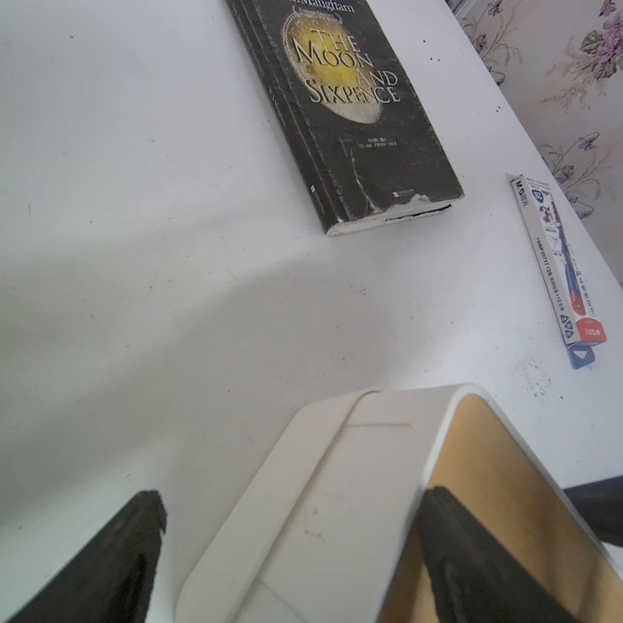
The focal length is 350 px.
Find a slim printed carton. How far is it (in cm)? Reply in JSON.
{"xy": [561, 260], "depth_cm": 36.6}
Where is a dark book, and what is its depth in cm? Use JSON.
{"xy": [362, 109], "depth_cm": 29.0}
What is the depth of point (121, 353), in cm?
17.2
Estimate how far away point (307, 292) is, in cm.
23.2
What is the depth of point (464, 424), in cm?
11.2
